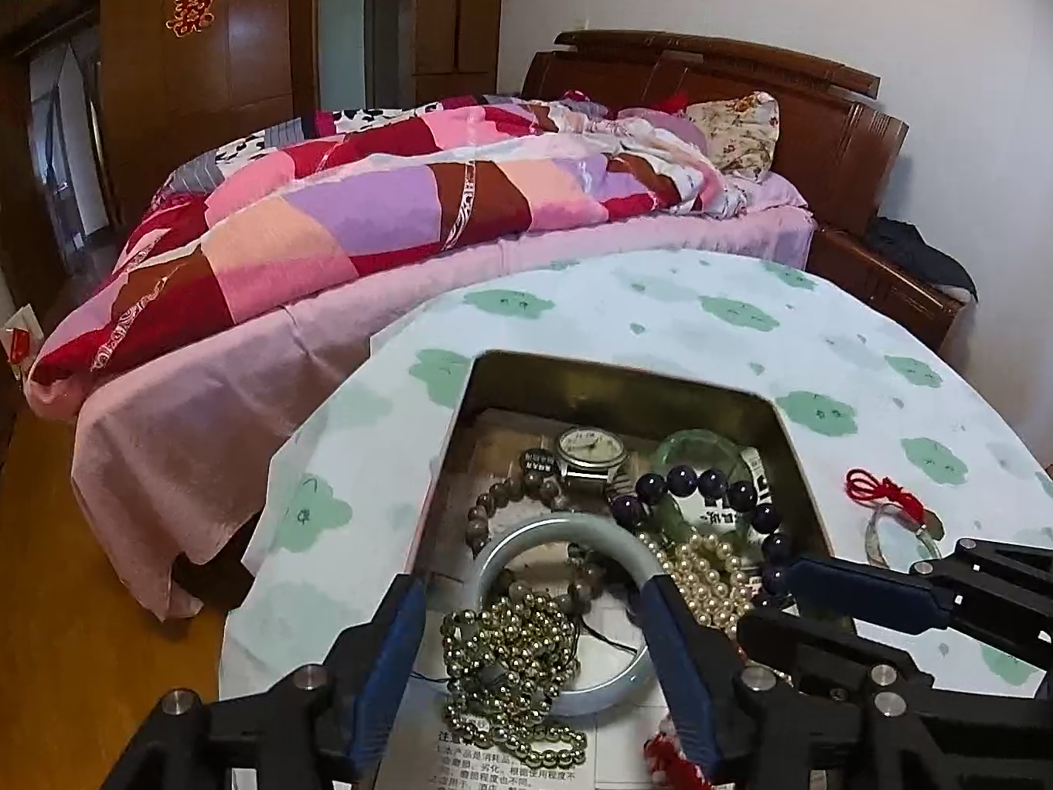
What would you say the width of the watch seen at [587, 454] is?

3.1 centimeters

